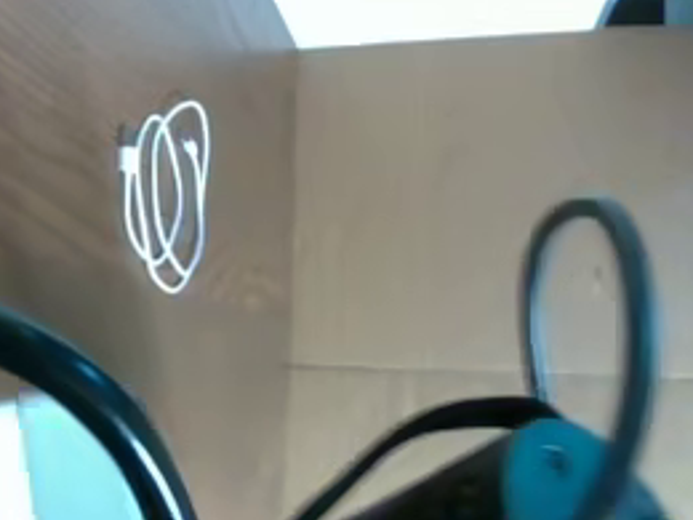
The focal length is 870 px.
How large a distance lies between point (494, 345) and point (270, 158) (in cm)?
35.7

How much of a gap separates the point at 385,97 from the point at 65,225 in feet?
2.418

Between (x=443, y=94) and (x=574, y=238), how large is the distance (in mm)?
236

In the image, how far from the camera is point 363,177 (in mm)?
1126

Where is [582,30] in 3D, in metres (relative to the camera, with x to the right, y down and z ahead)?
(0.274, -0.272, 1.116)

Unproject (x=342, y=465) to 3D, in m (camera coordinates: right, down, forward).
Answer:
(-0.008, 0.258, 1.090)

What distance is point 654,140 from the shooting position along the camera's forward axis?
43.11 inches

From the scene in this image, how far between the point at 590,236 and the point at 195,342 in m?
0.577

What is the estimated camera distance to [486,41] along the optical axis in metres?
1.124

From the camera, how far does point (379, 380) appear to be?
3.609 ft

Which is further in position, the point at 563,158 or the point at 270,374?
the point at 563,158

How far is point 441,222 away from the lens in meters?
1.111

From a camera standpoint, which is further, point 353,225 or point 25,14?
point 353,225

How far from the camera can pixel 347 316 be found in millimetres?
1112

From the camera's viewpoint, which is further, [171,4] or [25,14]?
[171,4]

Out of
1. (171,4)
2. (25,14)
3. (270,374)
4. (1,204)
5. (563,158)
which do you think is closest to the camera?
(1,204)

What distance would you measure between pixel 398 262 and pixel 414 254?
0.86 inches

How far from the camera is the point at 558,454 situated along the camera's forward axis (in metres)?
0.164

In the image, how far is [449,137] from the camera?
3.668 feet

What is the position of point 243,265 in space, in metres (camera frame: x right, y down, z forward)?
(-0.104, 0.006, 0.857)

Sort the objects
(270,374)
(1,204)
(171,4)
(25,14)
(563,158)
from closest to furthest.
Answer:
(1,204) → (25,14) → (171,4) → (270,374) → (563,158)

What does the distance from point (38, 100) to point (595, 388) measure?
83.2 cm

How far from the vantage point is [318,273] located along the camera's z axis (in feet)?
3.676
